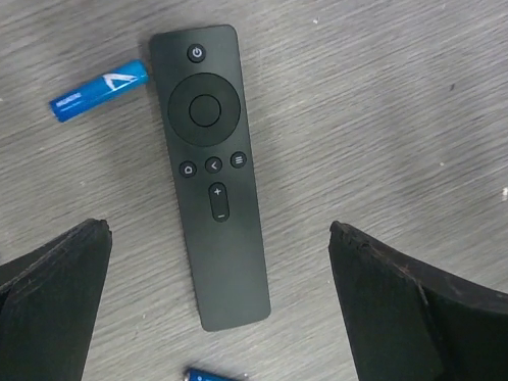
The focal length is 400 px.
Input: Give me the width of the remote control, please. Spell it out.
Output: Four centimetres.
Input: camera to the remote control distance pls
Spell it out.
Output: Seventeen centimetres.
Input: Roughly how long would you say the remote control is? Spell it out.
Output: Fifteen centimetres.
